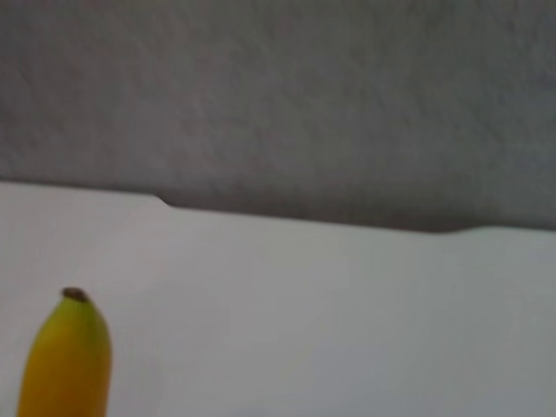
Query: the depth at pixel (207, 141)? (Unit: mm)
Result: 595 mm.
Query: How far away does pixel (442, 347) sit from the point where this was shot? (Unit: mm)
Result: 385 mm.
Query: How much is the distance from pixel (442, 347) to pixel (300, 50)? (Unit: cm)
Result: 29.1 cm.
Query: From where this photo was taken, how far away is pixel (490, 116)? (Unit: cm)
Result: 47.5 cm.
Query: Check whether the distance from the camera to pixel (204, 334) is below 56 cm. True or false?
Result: True.
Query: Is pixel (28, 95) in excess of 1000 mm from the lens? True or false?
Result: False.
